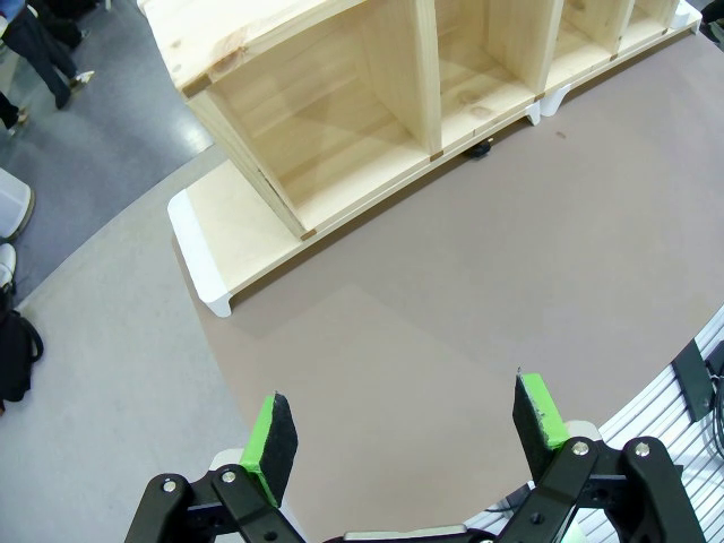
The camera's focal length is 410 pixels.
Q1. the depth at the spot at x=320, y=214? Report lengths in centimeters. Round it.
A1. 50 centimetres

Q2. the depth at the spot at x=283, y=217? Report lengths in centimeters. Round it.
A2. 44 centimetres

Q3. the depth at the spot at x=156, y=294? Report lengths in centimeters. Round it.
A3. 134 centimetres

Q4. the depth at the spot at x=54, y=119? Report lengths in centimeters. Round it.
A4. 196 centimetres

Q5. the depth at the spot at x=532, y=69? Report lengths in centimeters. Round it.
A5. 47 centimetres

